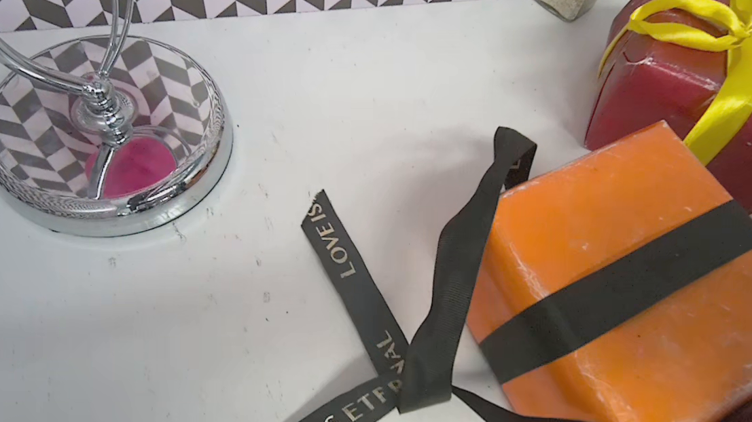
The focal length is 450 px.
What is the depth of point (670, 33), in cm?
29.4
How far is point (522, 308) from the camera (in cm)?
22.4
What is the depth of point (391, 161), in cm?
33.5
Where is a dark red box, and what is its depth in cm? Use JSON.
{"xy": [663, 81], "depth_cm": 29.3}
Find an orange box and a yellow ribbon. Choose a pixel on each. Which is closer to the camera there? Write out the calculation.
Orange box: at (645, 310), depth ≈ 21.2 cm
Yellow ribbon: at (744, 19), depth ≈ 31.0 cm
Depths: 21.2 < 31.0
Closer: orange box
